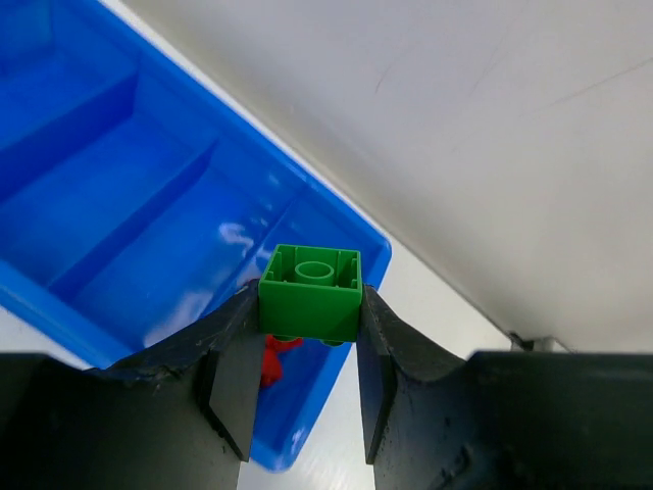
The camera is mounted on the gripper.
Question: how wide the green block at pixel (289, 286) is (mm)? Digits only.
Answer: 32

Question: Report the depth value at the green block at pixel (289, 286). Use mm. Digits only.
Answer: 127

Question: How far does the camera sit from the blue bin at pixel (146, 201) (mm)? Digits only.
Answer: 276

